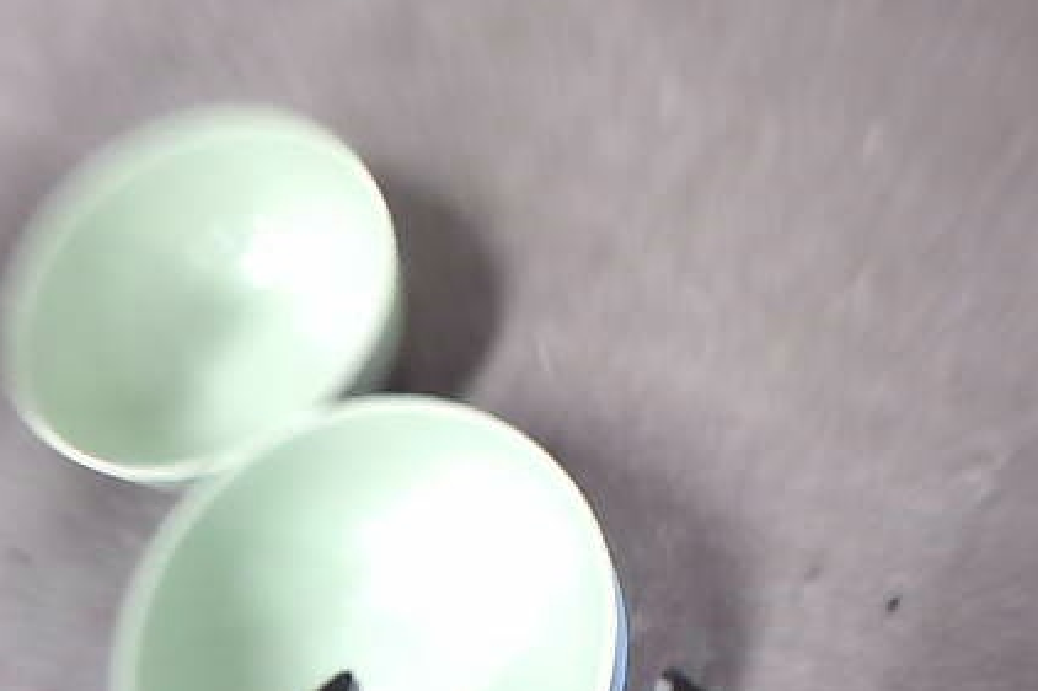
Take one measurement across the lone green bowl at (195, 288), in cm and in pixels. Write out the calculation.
True size ≈ 13.4 cm
Edges: (10, 397), (375, 182)
Apparent size = sqrt((375 - 10)^2 + (397 - 182)^2) = 424 px
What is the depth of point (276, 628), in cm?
34.0
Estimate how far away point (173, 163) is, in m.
0.39
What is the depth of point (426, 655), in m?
0.34
